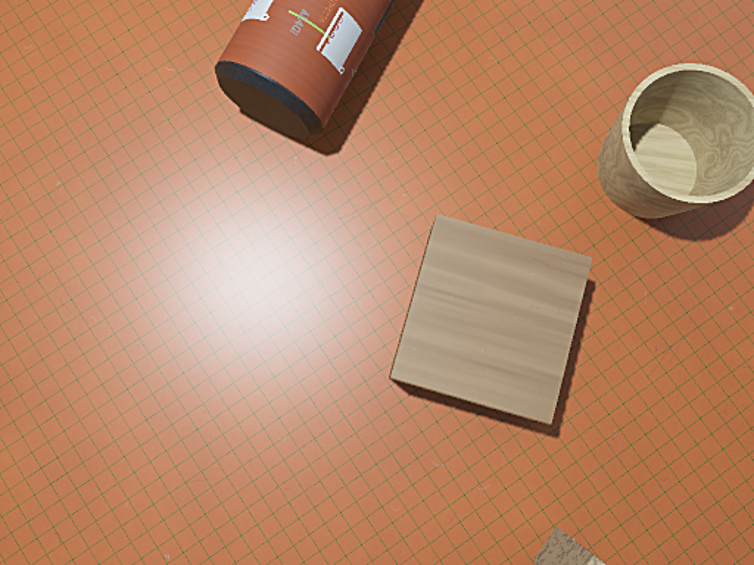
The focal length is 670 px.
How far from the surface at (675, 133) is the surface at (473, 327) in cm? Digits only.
14.4
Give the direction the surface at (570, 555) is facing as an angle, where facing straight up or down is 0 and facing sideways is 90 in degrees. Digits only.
90
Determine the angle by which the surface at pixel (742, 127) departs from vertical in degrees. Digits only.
6
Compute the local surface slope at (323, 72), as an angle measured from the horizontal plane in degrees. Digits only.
50
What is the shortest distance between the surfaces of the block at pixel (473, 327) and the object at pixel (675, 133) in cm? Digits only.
3.5
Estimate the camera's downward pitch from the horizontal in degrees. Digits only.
82
